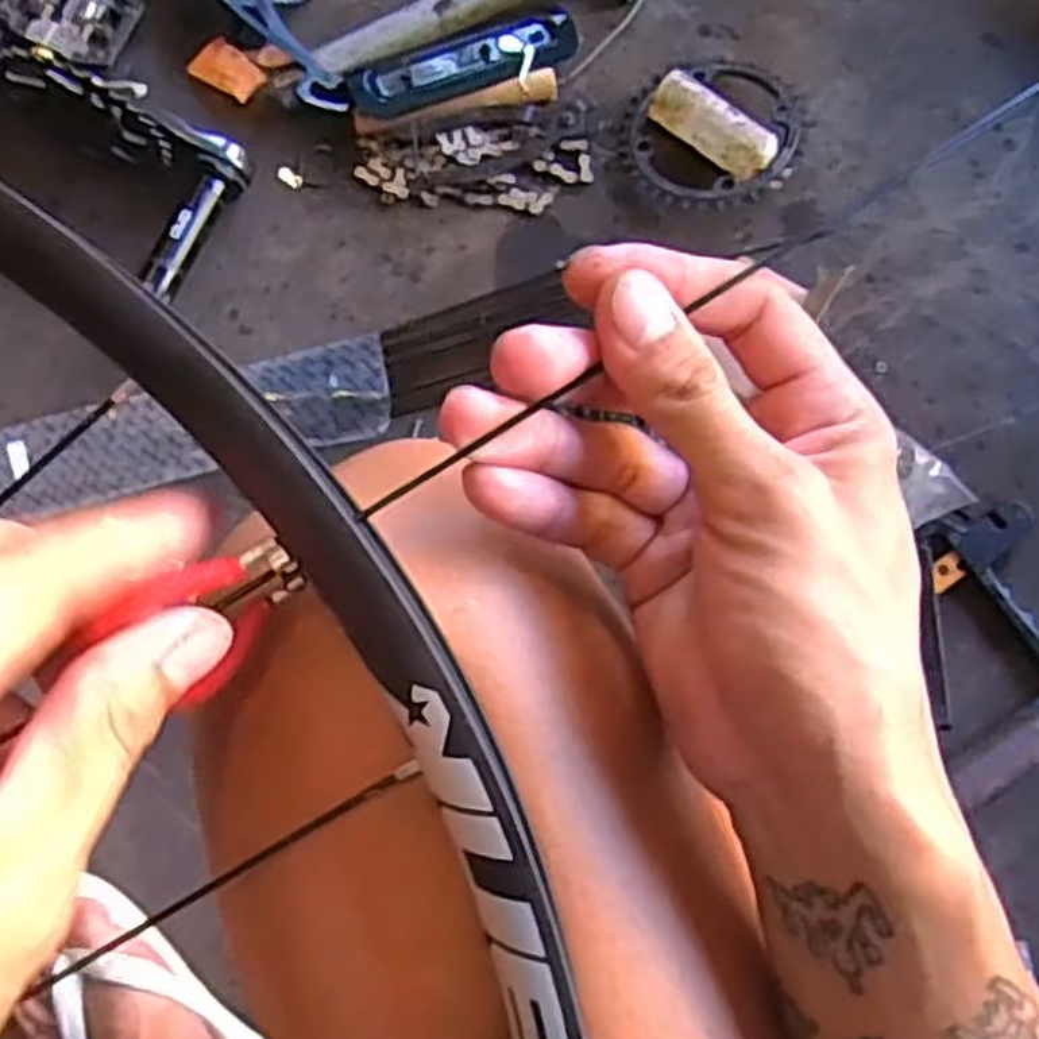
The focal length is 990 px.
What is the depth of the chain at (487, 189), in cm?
76.1
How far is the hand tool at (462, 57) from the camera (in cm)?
76.6
